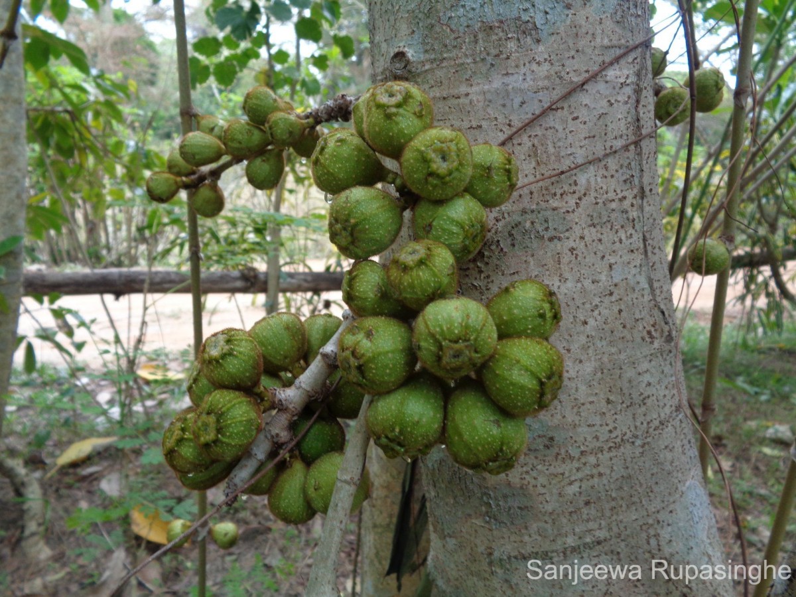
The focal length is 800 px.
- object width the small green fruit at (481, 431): 40 mm
